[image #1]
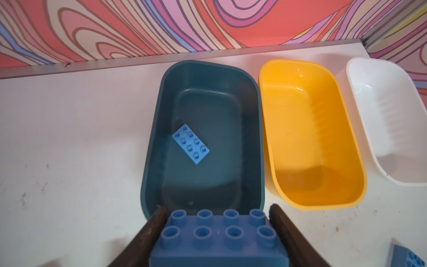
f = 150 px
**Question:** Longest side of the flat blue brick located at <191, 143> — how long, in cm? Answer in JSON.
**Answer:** {"result_cm": 6.4}

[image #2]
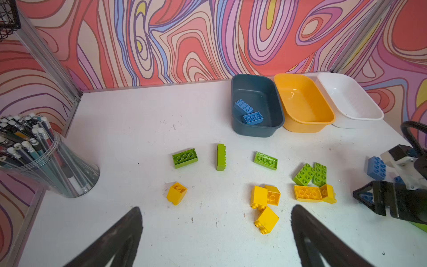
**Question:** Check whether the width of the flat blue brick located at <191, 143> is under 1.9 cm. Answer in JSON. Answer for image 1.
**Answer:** {"result": false}

